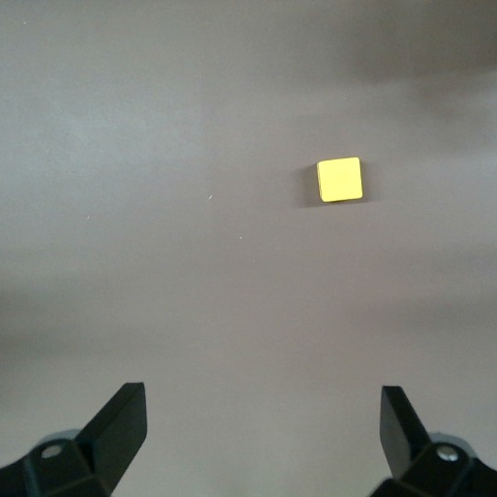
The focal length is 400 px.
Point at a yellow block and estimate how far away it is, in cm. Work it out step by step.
Position in the image: (340, 180)
Edge pixels: (319, 182), (360, 177)
Size in pixels = √((360 - 319)² + (182 - 177)²) = 41 px
Actual size ≈ 5.0 cm
Distance = focal length × actual size / size in pixels = 400 × 5.0 / 41 = 48.8 cm
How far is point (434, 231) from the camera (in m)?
0.55
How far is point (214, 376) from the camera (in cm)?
59.6
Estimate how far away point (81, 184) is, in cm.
54.5
